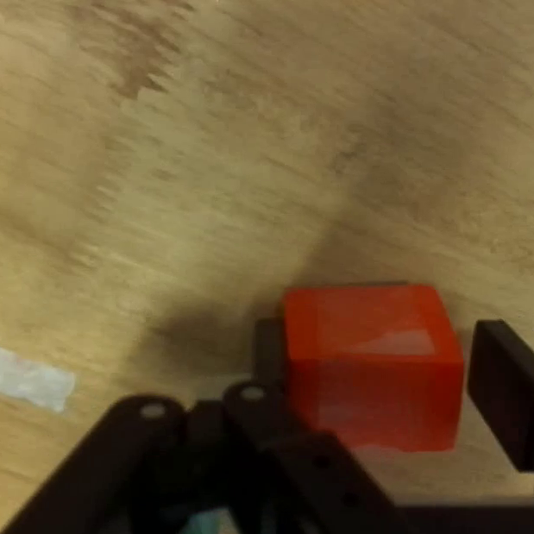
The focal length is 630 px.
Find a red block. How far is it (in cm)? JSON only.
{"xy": [371, 339], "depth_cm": 14.7}
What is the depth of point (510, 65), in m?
0.153
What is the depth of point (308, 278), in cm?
16.8
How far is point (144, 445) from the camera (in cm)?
10.5
